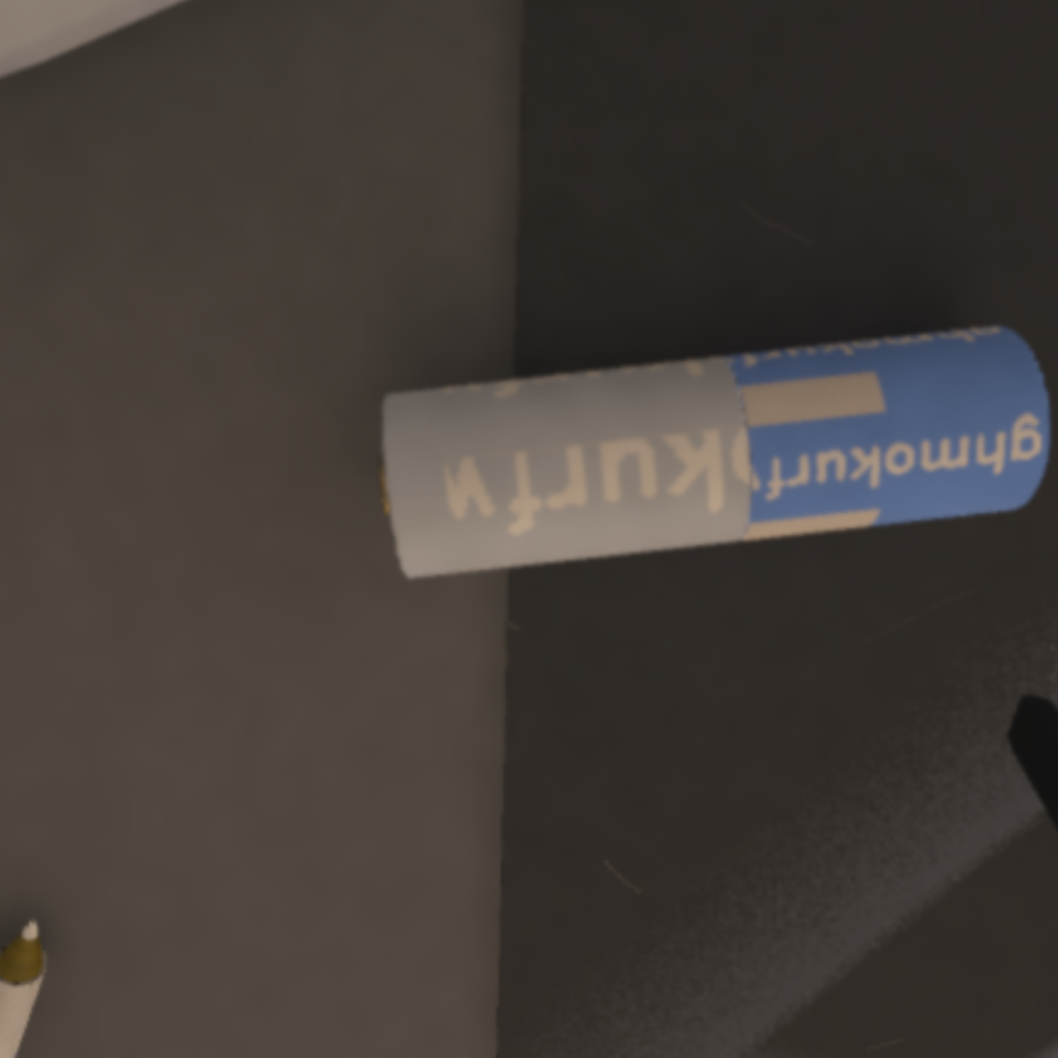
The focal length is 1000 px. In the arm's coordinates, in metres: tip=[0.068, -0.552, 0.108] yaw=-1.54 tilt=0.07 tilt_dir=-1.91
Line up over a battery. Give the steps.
Battery: pixel (712, 450)
Where the gripper would land: (487, 530)
Error right in the picture ~ 0.023 m
Error up in the picture ~ 0.022 m
Picture right, in the arm's axes = (cos(yaw), sin(yaw)) = (cos(-1.54), sin(-1.54)) = (0.031, -1.000)
Picture up, in the arm's axes = (-sin(yaw), cos(yaw)) = (1.000, 0.031)
Move = error right * picture right + error up * picture up = 0.023 * (0.031, -1.000) + 0.022 * (1.000, 0.031) = (0.023, -0.022) m
Goal = tip + move = (0.068, -0.552) + (0.023, -0.022) = (0.091, -0.574) m
Length of the move = sqrt(0.023**2 + (-0.022)**2) = 0.032 m
Lined up already (within 0.02 m)? 0.032 >= 0.02, so no
